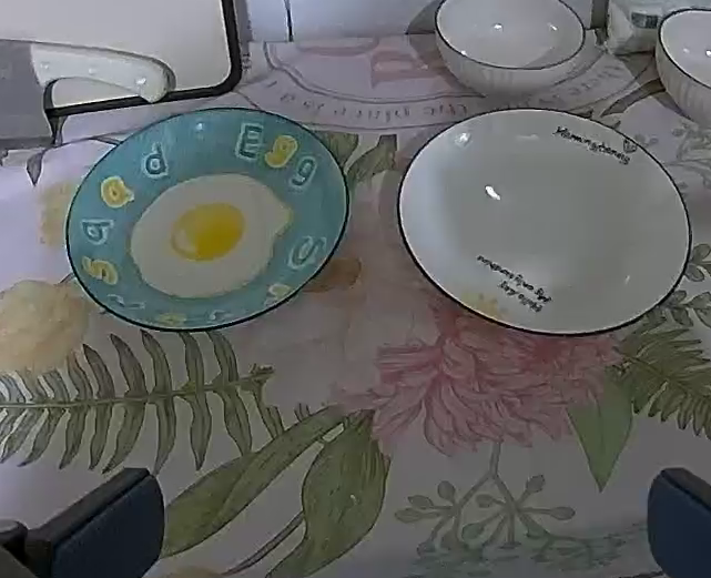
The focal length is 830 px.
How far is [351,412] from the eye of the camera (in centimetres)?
51.8

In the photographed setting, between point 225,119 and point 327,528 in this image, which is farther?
point 225,119

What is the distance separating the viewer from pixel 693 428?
0.496m

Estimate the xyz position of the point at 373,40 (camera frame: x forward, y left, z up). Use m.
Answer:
(0.720, -0.015, 0.222)

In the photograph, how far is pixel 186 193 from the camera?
24.35 inches

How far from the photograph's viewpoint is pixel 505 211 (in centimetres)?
59.9

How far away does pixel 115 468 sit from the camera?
1.639 feet

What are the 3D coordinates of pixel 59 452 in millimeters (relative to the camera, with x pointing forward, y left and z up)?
(507, 192, -105)

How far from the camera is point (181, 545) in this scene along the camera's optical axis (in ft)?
1.544

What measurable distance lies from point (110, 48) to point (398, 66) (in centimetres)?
24.5

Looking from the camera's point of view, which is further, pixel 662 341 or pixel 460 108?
pixel 460 108

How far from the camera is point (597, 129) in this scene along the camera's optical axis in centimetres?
60.6

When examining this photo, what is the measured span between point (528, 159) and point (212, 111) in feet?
0.808

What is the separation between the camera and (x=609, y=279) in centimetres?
54.1

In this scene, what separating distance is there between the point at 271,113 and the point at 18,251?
221 mm

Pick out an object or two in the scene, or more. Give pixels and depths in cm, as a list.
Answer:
- white black-rimmed plate (544, 220): 58.6 cm
- teal fried-egg plate (205, 217): 60.5 cm
- floral tablecloth (281, 445): 50.6 cm

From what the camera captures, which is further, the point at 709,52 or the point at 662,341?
the point at 709,52

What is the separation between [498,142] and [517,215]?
6.9 centimetres
